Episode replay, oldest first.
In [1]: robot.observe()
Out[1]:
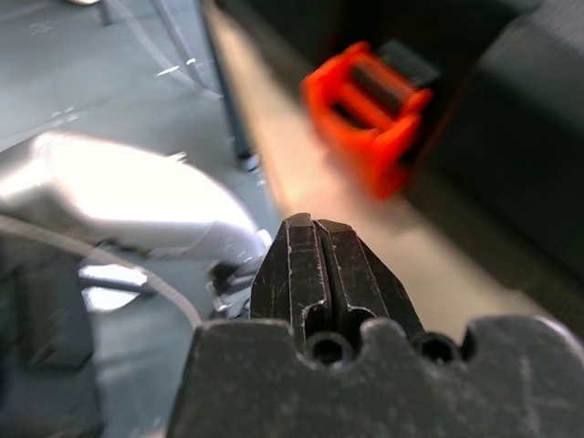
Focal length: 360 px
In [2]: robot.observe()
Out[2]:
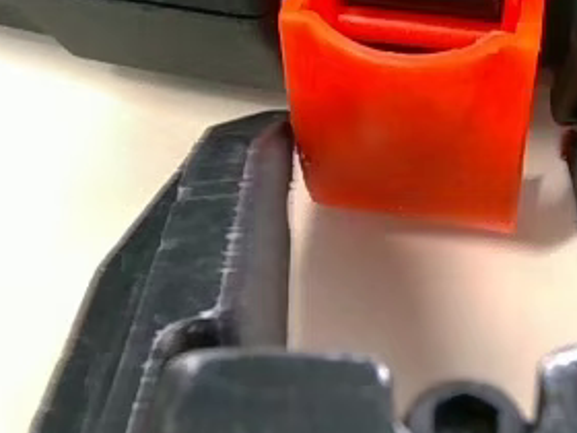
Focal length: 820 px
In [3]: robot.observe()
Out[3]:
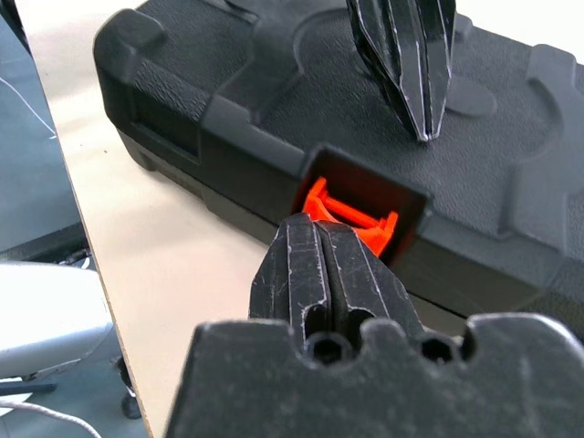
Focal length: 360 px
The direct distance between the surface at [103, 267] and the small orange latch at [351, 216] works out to 0.107 meters.
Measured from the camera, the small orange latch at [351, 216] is 0.121 meters away.
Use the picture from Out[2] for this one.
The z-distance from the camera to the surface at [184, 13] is 0.097 meters.
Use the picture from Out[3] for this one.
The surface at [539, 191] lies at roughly 0.124 meters from the camera.
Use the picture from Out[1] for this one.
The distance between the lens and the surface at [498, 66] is 0.105 meters.
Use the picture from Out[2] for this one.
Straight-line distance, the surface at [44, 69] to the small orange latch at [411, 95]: 0.073 meters.
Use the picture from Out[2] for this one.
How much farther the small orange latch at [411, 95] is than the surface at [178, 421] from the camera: 0.027 meters.
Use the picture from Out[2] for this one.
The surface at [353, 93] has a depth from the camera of 0.087 meters.
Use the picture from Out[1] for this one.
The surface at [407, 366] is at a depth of 0.050 meters.
